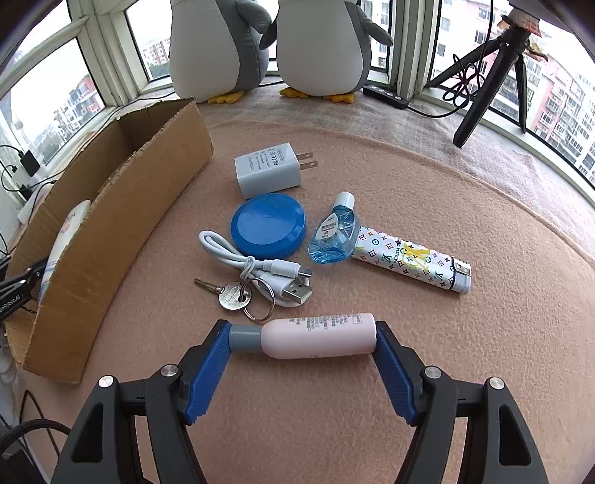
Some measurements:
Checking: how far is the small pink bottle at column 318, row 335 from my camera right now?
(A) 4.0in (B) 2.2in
A
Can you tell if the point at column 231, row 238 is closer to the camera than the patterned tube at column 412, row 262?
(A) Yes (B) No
B
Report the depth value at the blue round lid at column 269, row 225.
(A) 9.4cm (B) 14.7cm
B
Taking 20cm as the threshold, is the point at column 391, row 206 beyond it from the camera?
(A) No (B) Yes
A
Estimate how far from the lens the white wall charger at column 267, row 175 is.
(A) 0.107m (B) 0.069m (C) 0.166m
C
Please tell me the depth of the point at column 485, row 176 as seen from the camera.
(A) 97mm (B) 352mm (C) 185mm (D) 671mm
C
